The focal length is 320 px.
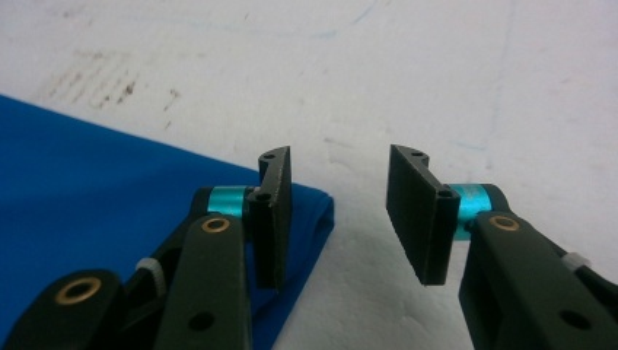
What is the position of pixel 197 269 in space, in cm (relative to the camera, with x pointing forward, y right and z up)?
(5.7, -2.0, -1.7)

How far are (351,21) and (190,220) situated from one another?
150 millimetres

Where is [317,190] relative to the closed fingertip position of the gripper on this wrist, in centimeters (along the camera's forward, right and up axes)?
(1.4, -0.5, 0.0)

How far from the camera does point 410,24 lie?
16.9cm

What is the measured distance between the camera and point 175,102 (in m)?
0.17

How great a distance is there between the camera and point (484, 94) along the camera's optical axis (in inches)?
5.45

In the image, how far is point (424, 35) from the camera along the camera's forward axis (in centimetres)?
16.2

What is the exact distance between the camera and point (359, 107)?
14.7 centimetres

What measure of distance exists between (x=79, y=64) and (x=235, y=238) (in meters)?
0.21

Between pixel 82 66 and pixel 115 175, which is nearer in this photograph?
pixel 115 175

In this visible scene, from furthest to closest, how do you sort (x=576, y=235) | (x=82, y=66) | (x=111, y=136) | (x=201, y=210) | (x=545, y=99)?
(x=82, y=66) > (x=111, y=136) > (x=545, y=99) > (x=576, y=235) > (x=201, y=210)

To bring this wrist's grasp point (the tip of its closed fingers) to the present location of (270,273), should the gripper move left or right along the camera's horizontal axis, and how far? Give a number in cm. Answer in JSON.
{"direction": "left", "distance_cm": 1.8}

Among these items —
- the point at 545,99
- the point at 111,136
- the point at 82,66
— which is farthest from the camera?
the point at 82,66

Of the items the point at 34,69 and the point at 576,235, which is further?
the point at 34,69

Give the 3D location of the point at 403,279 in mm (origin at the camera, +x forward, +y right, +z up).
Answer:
(108, 32, -36)

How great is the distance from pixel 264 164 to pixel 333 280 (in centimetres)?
4.9

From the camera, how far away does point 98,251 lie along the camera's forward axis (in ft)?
0.41

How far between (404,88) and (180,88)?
0.393 feet

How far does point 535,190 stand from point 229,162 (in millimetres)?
121

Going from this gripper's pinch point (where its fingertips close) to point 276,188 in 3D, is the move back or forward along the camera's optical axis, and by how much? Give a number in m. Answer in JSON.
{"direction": "back", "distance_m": 0.033}

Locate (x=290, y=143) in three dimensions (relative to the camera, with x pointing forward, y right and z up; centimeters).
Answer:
(14.4, -0.8, 1.4)

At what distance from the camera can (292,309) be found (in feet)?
0.36

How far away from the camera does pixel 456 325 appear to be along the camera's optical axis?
0.322 feet

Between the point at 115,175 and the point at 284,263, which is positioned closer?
the point at 284,263

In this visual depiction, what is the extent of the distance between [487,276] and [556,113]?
10.3 cm

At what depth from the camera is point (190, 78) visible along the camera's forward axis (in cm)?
17.9

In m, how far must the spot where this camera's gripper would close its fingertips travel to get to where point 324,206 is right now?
0.008
